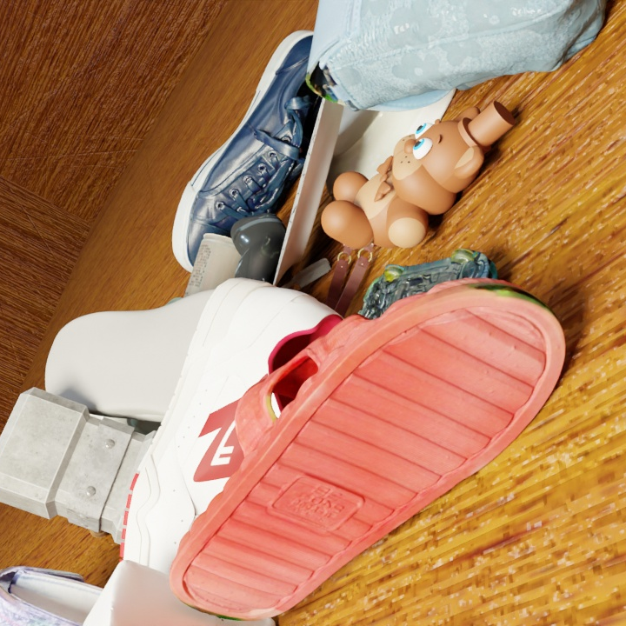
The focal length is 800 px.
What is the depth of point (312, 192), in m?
0.635
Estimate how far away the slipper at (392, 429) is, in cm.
39.8
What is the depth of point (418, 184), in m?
0.485
